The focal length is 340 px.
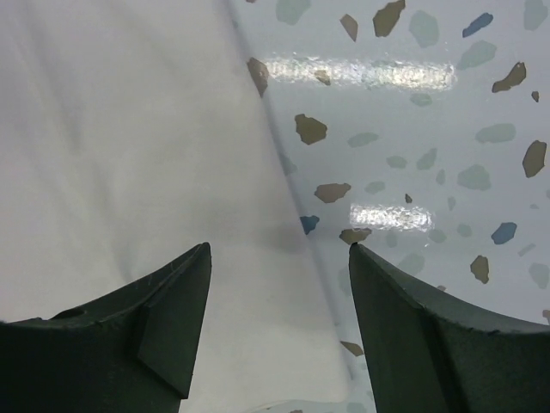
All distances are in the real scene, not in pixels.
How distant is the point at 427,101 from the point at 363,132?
0.038 metres

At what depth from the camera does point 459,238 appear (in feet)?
0.670

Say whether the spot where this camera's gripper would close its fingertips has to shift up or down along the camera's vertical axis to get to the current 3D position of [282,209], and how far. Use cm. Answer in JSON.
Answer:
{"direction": "up", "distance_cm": 1.9}

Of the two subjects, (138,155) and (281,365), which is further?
(281,365)

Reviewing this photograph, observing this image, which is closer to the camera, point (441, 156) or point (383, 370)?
point (383, 370)

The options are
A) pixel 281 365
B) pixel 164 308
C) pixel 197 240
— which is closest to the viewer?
pixel 164 308

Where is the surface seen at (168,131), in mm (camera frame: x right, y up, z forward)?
(-65, 46, 194)

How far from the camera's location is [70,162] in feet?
0.662

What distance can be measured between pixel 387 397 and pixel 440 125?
14.7cm

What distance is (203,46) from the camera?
0.594 feet

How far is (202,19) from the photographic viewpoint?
0.177m

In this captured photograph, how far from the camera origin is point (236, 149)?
19.6cm

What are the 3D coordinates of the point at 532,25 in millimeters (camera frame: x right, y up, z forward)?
(128, 95, 171)

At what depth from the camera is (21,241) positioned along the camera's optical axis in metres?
0.218

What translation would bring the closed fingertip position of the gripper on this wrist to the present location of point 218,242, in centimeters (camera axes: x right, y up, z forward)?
(-3.8, -0.1, 6.3)

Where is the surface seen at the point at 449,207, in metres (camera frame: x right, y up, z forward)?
(0.099, 0.002, 0.199)

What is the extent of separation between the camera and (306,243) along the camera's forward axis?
0.210 metres

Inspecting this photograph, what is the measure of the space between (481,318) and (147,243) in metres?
0.193

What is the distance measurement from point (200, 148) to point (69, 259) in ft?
0.385

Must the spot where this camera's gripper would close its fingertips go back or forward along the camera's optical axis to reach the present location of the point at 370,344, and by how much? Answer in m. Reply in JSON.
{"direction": "back", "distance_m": 0.034}

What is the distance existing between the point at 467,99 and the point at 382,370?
6.03 inches

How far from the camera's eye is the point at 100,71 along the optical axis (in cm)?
18.7

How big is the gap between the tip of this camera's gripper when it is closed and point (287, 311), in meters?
0.088

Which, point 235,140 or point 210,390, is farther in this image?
point 210,390

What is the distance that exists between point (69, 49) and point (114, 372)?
0.190 metres

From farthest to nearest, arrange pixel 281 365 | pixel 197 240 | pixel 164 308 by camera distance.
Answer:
pixel 281 365
pixel 197 240
pixel 164 308

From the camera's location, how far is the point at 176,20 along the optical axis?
178 millimetres
